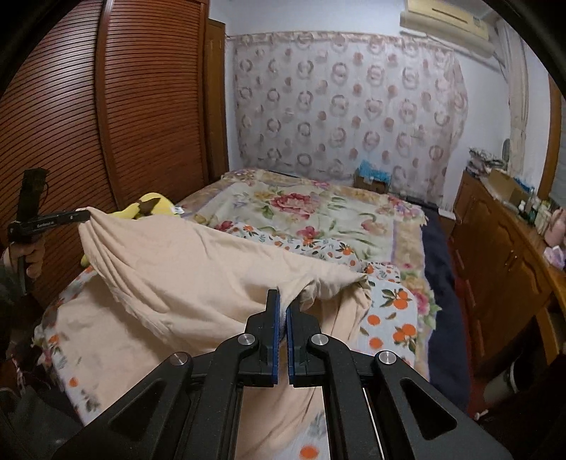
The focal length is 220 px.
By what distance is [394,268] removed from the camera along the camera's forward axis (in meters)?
0.814

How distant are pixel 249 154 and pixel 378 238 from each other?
1744 mm

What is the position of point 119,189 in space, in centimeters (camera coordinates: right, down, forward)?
(-77.8, -24.4, 81.8)

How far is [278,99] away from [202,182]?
114.8cm

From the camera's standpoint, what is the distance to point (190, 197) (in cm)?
127.1

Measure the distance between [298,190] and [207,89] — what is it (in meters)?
0.944

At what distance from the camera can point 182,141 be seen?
113.4cm

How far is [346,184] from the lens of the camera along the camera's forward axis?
2.018 metres

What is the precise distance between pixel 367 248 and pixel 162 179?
3.726 feet

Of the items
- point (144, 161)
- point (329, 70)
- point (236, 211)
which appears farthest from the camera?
point (329, 70)

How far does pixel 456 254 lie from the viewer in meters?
1.350

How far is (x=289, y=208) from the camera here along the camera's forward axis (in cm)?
123.7

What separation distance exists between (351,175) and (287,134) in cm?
74.1

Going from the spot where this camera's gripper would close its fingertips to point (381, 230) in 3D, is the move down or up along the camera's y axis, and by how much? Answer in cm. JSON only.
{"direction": "up", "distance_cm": 8.6}

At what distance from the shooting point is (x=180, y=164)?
1.177 metres

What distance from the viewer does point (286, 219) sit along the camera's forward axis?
112.8 cm

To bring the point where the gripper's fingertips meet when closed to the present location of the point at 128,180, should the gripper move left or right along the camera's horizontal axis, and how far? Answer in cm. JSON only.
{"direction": "left", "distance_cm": 75.3}

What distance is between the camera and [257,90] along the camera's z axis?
1802 mm

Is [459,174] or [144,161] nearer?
[144,161]

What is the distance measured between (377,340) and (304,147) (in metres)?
1.989

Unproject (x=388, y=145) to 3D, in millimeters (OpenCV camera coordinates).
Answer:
(966, -845, 1659)

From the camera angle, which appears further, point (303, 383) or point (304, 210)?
point (304, 210)

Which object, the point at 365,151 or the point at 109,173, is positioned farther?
the point at 365,151

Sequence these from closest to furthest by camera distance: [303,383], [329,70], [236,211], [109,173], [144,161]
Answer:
1. [303,383]
2. [109,173]
3. [144,161]
4. [236,211]
5. [329,70]

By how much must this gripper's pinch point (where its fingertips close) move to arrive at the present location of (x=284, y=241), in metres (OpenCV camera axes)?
(0.015, -0.030, 0.802)

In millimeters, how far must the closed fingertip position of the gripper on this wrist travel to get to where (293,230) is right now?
919

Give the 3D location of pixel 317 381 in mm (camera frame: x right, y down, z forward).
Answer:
(14, 55, 71)
